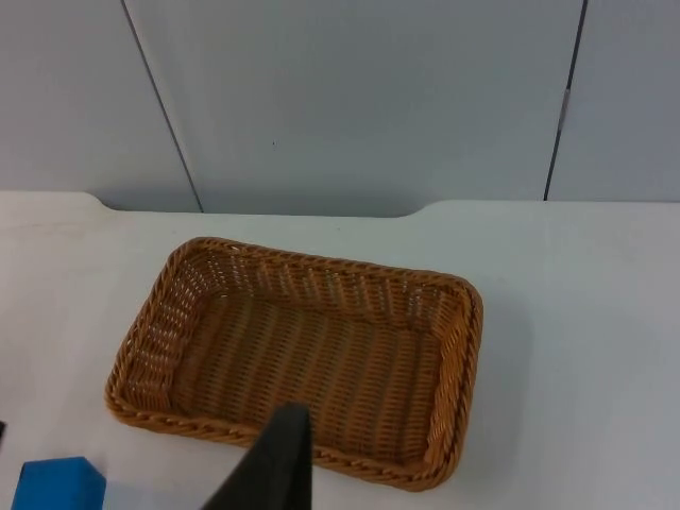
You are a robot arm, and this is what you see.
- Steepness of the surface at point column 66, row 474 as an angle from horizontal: 2°
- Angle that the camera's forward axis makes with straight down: 43°
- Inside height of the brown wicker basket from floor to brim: 5.5 centimetres
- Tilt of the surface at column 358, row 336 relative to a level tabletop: 0°
